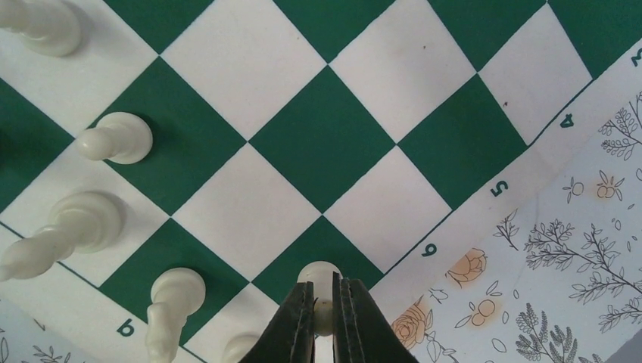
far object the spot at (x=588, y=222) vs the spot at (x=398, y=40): spot at (x=588, y=222)
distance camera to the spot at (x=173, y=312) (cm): 9.8
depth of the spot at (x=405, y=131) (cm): 11.7
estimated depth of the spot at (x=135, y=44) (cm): 9.7
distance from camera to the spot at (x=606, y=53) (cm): 12.3
